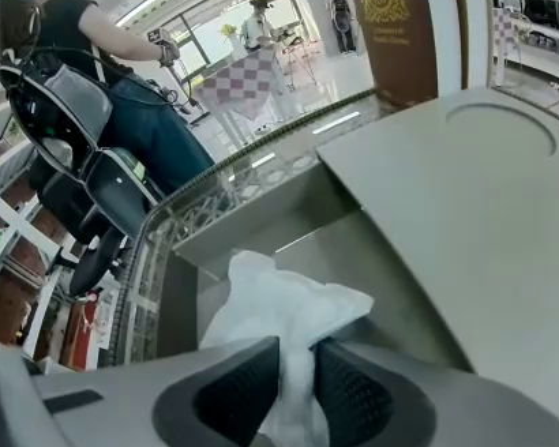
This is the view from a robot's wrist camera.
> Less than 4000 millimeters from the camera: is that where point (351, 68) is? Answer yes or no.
Yes
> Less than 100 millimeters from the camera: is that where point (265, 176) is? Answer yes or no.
No
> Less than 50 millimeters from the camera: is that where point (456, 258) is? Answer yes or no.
No
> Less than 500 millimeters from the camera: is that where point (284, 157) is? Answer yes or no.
Yes
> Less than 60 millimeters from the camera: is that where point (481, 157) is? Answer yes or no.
No
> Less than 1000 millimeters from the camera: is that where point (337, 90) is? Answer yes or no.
No
